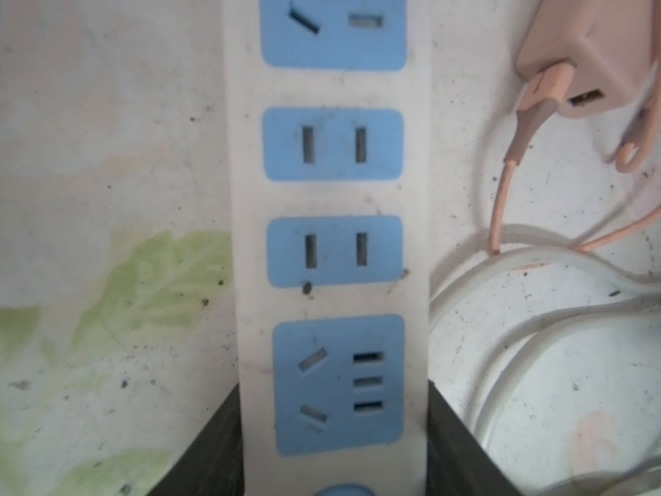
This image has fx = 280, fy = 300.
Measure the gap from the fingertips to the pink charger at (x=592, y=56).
146 millimeters.

